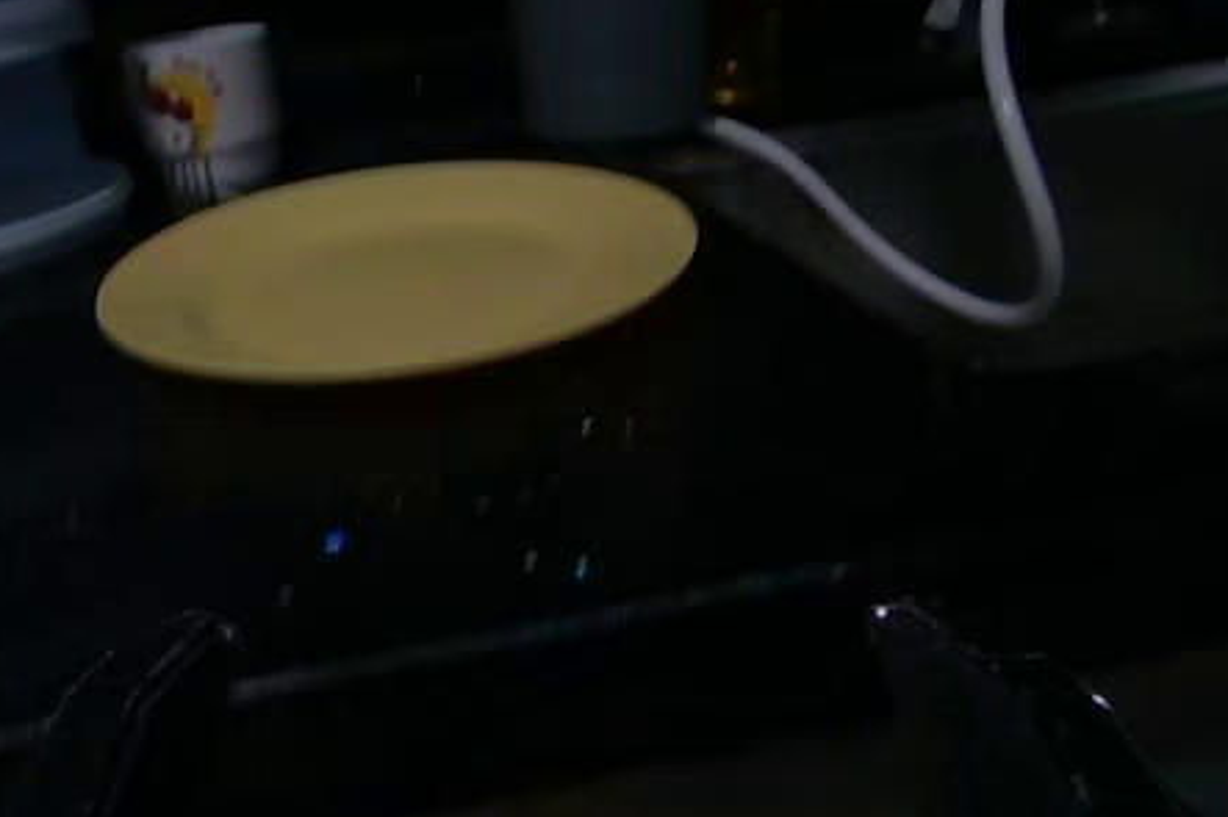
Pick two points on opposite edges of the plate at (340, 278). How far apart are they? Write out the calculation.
Actual span ~ 21.3 cm
Opposite edges: (97, 309), (696, 234)
Span in pixels = sqrt((696 - 97)**2 + (309 - 234)**2) = 604 px
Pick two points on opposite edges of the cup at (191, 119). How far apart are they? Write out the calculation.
Actual span ~ 7.5 cm
Opposite edges: (139, 128), (276, 106)
Span in pixels = sqrt((276 - 139)**2 + (128 - 106)**2) = 139 px
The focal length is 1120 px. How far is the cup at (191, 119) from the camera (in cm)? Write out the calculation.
Distance from the camera = focal length * actual span / span in pixels = 1120 * 7.5 / 139 = 60.4 cm
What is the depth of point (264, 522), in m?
0.274
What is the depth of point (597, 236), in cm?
43.7
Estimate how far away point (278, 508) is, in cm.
28.0
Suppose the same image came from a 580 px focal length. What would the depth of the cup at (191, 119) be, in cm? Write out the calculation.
Distance from the camera = focal length * actual span / span in pixels = 580 * 7.5 / 139 = 31.3 cm
